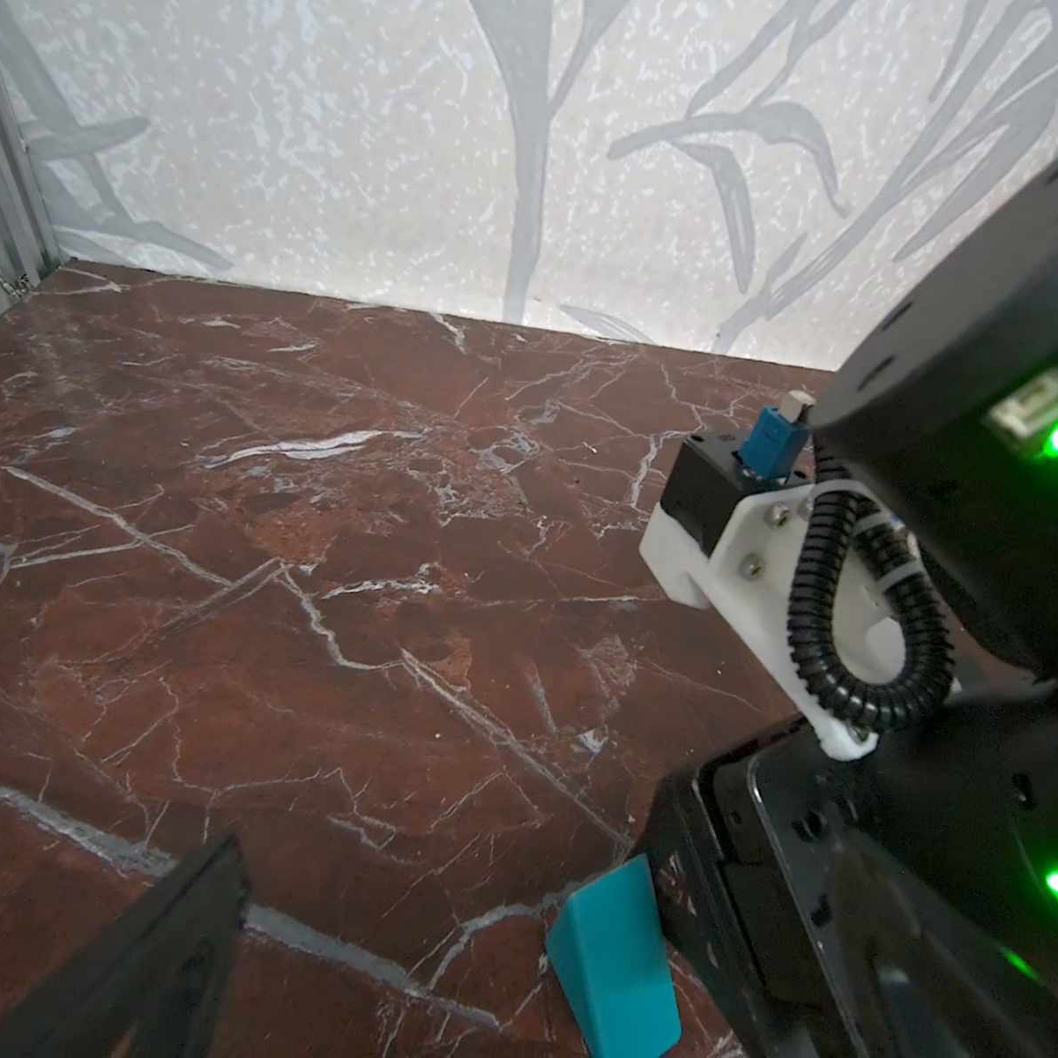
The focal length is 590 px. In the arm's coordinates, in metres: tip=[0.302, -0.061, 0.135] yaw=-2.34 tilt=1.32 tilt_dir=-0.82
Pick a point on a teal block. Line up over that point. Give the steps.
Teal block: pixel (606, 945)
Spot straight below the gripper: (453, 1050)
Gap right in the image ≈ 0.041 m
Gap up in the image ≈ 0.018 m
Image right, in the arm's axes = (cos(yaw), sin(yaw)) = (cos(-2.34), sin(-2.34)) = (-0.696, -0.718)
Image up, in the arm's axes = (-sin(yaw), cos(yaw)) = (0.718, -0.696)
Move = gap right × image right + gap up × image up = 0.041 × (-0.696, -0.718) + 0.018 × (0.718, -0.696) = (-0.016, -0.042) m
Target = tip + move = (0.302, -0.061) + (-0.016, -0.042) = (0.286, -0.103) m
Distance to move = √((-0.016)² + (-0.042)²) = 0.045 m
Lined up to begin with (within 0.02 m)? 0.045 ≥ 0.02, so no
